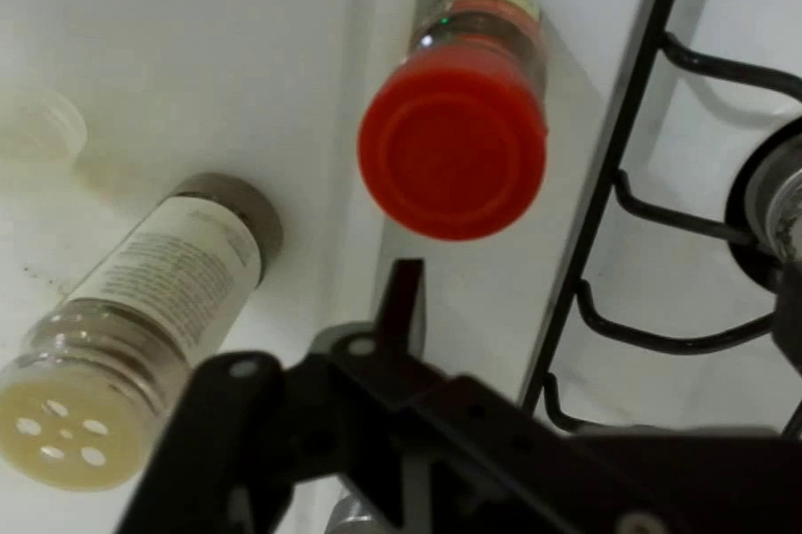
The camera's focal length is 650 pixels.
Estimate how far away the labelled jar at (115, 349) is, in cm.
18.5
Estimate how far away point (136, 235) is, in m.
0.199
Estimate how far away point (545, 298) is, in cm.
30.8
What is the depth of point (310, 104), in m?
0.228
